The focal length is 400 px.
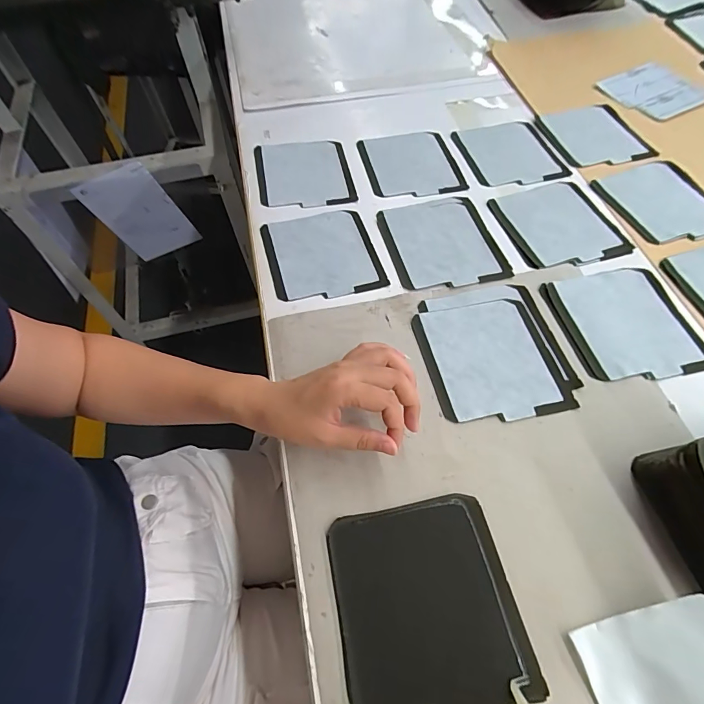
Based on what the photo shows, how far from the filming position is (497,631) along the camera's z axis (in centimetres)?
29.4

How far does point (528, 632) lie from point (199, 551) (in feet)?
1.015

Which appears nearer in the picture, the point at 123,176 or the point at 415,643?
the point at 415,643

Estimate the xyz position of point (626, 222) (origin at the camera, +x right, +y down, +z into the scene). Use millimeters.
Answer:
(343, -161, 499)

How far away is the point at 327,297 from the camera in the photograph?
1.479ft

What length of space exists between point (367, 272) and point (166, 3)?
53.7cm

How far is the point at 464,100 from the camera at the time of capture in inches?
25.17

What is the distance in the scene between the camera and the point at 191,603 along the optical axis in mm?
376

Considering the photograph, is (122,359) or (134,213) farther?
(134,213)

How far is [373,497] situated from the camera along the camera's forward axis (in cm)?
34.4

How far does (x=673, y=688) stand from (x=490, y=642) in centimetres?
11.5

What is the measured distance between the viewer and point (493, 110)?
625 millimetres

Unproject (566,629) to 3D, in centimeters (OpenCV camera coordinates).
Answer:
(16.0, 20.7, 29.8)

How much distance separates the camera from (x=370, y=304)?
443 millimetres

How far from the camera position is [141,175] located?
72.0 cm

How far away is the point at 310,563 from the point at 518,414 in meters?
0.229

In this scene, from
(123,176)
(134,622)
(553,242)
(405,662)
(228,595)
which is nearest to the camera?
(405,662)

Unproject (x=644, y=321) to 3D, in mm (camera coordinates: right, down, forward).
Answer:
(316, -32, 430)

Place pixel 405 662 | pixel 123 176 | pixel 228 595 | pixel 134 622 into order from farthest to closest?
1. pixel 123 176
2. pixel 228 595
3. pixel 134 622
4. pixel 405 662

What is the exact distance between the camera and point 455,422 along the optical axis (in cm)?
37.9

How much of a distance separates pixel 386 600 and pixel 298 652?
0.208m

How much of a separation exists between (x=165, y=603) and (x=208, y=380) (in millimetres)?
203

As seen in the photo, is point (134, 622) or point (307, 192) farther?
point (307, 192)
